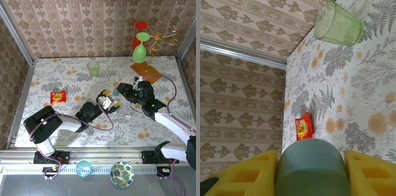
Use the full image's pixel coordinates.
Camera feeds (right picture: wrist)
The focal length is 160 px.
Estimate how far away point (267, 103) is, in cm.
80.8
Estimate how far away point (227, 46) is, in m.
0.746
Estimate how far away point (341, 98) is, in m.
0.399
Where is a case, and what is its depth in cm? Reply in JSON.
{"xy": [312, 172], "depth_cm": 7.2}
